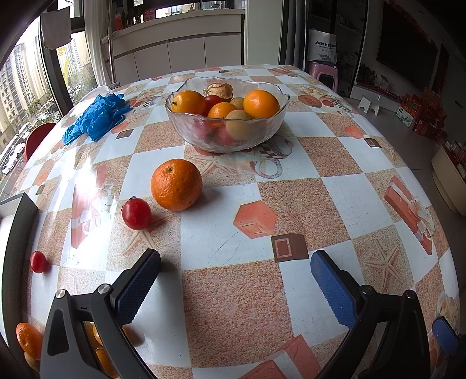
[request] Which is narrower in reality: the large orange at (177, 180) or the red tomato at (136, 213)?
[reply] the red tomato
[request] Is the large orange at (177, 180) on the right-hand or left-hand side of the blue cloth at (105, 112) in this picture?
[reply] right
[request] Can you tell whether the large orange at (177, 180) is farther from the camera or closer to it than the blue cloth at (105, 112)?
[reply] closer
